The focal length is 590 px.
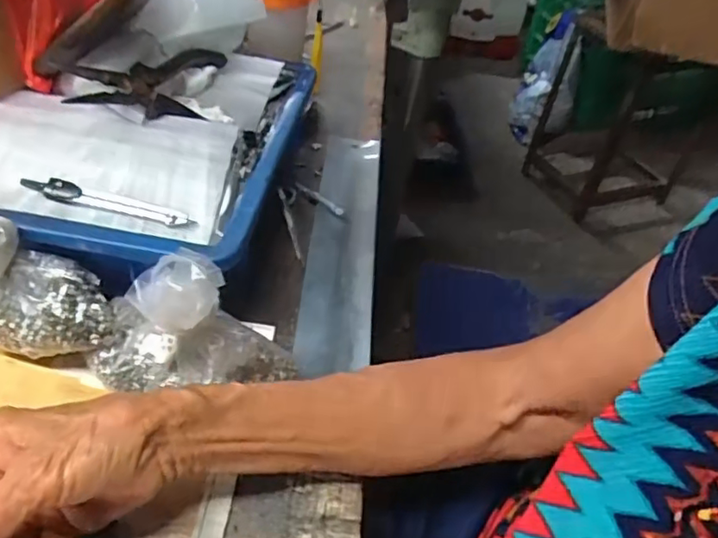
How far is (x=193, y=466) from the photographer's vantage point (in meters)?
0.280

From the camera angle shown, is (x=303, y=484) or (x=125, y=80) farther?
(x=125, y=80)

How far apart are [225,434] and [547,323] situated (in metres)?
1.034

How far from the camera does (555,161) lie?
72.15 inches

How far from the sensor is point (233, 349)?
0.344 meters

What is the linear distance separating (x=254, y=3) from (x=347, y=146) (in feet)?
0.565

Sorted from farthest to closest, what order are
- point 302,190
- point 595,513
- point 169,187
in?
point 302,190 → point 169,187 → point 595,513

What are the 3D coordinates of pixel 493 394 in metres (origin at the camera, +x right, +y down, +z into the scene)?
(0.072, 0.069, 0.339)

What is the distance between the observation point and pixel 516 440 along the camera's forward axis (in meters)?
0.352

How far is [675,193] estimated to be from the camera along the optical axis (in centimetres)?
176.8

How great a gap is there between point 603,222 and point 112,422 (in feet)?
5.329

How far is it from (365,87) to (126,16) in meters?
0.357

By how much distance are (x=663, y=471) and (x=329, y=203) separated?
1.031 ft

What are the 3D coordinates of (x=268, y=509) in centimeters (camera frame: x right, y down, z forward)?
(-5.2, 13.3, 32.7)

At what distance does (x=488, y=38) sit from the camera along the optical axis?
2276mm

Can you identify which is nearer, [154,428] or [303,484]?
[154,428]

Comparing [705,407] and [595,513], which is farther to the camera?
[595,513]

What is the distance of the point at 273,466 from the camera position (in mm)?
305

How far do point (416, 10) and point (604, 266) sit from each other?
1.004m

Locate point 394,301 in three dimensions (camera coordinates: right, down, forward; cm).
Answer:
(7.0, 6.8, 129.0)

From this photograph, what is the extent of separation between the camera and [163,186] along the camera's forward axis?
38.1 cm

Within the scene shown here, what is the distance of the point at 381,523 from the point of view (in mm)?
395

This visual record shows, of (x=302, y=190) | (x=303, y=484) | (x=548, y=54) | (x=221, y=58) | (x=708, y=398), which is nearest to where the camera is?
(x=708, y=398)
